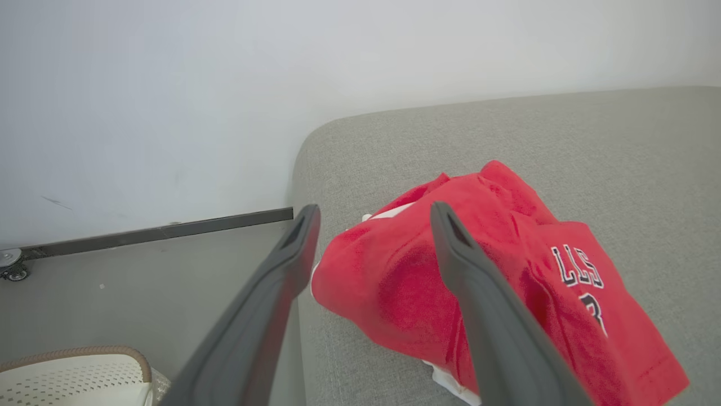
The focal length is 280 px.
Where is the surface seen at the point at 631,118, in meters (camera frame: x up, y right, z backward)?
(0.129, 0.422, -0.422)

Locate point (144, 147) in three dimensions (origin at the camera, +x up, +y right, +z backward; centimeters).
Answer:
(10.1, -41.4, -52.2)

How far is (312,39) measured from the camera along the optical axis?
0.425m

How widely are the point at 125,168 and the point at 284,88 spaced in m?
0.374

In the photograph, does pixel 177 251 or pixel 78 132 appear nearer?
pixel 78 132

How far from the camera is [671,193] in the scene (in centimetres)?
31.9

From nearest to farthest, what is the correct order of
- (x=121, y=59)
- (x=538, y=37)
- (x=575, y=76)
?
(x=121, y=59) → (x=538, y=37) → (x=575, y=76)

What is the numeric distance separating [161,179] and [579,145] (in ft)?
2.486

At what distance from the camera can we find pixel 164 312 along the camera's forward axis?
527 millimetres

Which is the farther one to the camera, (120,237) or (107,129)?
(120,237)

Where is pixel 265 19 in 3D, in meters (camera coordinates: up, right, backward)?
(0.259, -0.138, -0.393)

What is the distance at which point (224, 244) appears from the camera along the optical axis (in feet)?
2.009

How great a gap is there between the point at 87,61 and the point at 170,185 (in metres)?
0.276

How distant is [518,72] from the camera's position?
0.521 meters

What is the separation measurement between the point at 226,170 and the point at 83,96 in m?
0.256

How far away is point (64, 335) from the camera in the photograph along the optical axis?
49.9cm

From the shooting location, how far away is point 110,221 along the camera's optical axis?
0.649m

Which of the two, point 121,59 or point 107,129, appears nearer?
point 121,59

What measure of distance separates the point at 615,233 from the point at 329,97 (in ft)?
1.470

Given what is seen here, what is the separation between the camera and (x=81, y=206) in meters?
0.605

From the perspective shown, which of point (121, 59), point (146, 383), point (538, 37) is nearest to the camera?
point (146, 383)

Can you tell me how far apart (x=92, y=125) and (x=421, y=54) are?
583 millimetres

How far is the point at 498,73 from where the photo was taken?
51.7 cm
